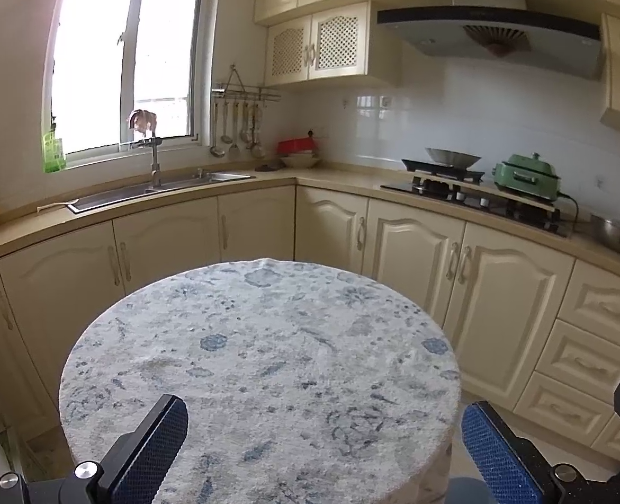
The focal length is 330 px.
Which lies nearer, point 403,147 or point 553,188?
point 553,188

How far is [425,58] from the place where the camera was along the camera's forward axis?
150.0 cm

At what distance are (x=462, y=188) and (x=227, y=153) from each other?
4.324 feet

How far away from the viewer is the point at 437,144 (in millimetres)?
1612

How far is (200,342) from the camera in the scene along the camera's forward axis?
1.525 ft

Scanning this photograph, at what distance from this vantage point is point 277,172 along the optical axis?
173.9 cm

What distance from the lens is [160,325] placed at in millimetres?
501

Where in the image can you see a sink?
(166, 186)

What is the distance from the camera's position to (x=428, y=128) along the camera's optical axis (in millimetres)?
1621

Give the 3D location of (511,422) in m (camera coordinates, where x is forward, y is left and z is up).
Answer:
(1.064, -0.860, -0.687)

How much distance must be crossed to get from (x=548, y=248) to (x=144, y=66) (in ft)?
6.771

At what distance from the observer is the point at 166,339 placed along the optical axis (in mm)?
465

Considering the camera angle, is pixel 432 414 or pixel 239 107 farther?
pixel 239 107

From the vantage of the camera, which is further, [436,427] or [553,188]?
[553,188]

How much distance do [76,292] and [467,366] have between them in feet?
4.951

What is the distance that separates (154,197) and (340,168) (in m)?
1.243

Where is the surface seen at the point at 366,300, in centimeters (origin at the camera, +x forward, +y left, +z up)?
(59.9, -10.4, -8.8)

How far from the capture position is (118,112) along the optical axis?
1438mm

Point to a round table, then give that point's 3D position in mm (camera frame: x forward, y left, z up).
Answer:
(259, 360), at (430, 71, -147)
